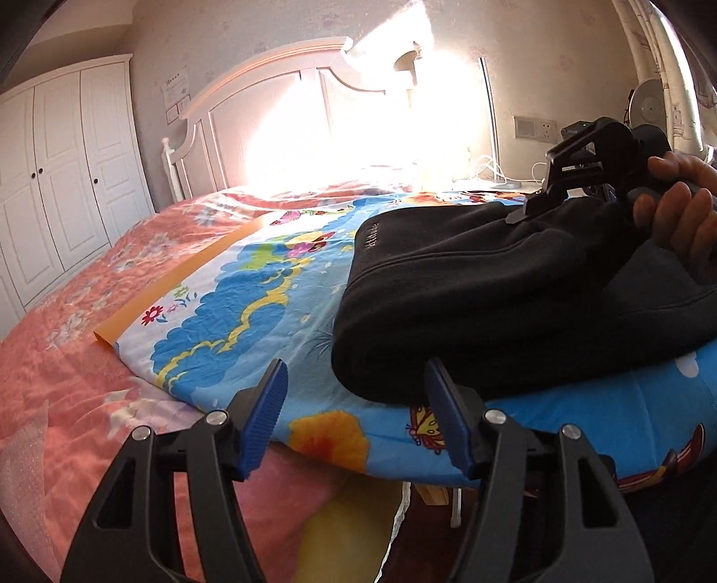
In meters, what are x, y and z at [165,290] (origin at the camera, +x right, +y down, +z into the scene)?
(-0.314, -0.009, 0.377)

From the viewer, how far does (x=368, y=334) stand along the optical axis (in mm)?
139

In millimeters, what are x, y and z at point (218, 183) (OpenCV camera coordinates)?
(-719, -585, 1225)

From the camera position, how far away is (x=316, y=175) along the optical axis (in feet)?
3.392

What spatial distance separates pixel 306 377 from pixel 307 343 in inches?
1.62

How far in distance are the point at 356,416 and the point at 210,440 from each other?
0.320 feet

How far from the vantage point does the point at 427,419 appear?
133 mm

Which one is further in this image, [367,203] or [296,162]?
[296,162]

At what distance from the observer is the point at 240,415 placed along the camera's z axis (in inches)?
3.08

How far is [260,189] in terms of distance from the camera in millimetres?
1015

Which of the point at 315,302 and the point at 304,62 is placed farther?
the point at 304,62

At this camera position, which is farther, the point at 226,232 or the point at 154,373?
the point at 226,232

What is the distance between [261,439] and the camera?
0.078m

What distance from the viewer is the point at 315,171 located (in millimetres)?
1038

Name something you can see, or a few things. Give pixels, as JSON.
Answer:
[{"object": "black knit pants", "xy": [492, 292]}, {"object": "bed", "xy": [81, 359]}]

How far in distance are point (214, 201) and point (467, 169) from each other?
3.083ft

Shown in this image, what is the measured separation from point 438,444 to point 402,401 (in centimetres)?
3.2

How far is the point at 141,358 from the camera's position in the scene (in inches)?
9.27
